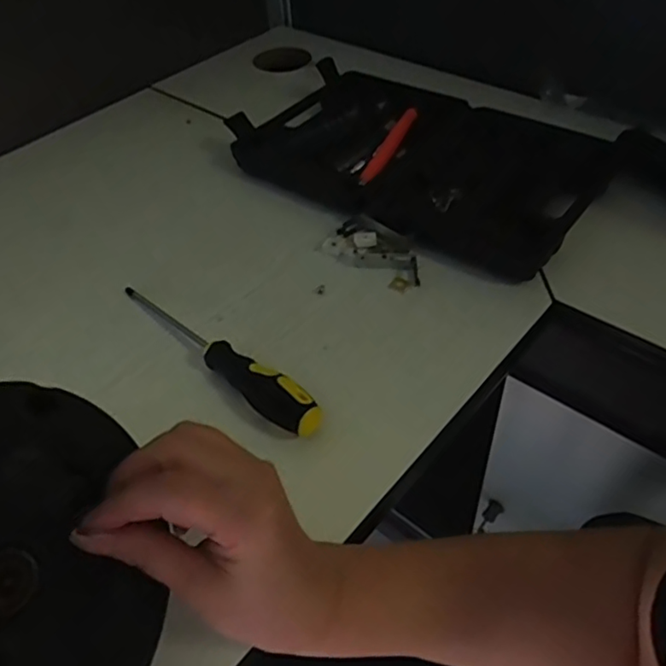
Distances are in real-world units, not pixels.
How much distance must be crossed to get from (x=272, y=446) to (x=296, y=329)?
0.107 m

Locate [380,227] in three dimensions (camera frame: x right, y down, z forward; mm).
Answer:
(42, -93, 535)

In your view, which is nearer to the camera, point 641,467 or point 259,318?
point 259,318

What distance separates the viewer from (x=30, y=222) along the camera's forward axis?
0.606 meters

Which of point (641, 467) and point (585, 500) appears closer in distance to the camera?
point (641, 467)

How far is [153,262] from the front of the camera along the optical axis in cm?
53.6

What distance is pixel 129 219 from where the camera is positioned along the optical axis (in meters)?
0.591

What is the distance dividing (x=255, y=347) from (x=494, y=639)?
0.259 m

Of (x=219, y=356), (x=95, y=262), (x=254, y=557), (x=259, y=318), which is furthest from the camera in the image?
(x=95, y=262)

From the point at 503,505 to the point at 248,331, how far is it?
471 mm

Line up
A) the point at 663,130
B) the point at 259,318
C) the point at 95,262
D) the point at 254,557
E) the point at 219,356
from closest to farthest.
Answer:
the point at 254,557 → the point at 219,356 → the point at 259,318 → the point at 95,262 → the point at 663,130

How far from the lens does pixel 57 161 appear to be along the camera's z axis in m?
0.686

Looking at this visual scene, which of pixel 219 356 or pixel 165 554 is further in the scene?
pixel 219 356

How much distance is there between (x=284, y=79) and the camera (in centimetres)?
77.9

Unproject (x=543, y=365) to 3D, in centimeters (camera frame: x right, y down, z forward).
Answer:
(19.4, 2.9, 55.8)

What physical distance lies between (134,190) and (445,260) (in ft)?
1.072

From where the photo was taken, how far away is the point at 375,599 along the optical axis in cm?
29.1

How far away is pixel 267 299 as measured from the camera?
49.9 centimetres

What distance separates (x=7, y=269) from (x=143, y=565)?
0.402 m

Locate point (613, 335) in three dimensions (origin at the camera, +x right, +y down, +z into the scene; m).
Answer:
(0.212, 0.002, 0.458)

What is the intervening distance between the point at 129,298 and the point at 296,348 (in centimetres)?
15.6

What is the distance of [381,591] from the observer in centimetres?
29.2

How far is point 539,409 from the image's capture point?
619 mm
